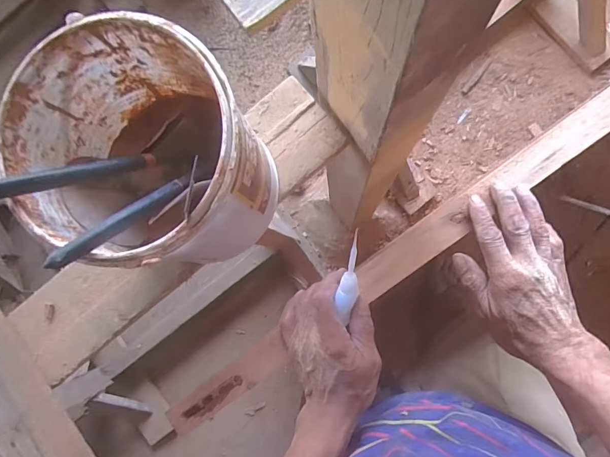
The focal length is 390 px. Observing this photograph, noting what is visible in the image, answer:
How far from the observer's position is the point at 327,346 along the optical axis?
367 millimetres

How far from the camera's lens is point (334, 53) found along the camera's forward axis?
13.84 inches

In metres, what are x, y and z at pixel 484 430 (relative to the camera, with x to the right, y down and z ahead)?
(0.165, 0.186, 0.342)

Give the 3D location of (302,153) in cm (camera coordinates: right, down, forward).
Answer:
(-0.3, -8.8, 46.4)

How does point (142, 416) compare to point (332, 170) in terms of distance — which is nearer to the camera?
point (332, 170)

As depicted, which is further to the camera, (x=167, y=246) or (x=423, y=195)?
(x=423, y=195)

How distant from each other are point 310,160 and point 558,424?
0.42 metres

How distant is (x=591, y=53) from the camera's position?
1.19 metres

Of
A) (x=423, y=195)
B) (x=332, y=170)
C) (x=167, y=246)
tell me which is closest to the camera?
(x=167, y=246)

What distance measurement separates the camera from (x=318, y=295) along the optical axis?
0.39 m

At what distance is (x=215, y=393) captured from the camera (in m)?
0.44

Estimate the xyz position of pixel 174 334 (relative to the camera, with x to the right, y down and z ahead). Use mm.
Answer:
(-425, 349, 1242)

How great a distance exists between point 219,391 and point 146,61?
0.35 meters

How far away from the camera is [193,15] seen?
1.52m

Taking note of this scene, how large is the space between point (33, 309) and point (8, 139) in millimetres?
276

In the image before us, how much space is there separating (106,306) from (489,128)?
1187 mm

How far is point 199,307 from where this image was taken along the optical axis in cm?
123.5

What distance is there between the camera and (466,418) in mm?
357

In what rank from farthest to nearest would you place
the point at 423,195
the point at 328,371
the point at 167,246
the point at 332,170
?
the point at 423,195
the point at 332,170
the point at 328,371
the point at 167,246

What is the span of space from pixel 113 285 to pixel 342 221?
761mm

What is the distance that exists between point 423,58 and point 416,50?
0.052 feet

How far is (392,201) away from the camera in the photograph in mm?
1198

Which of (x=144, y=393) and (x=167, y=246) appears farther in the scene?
(x=144, y=393)
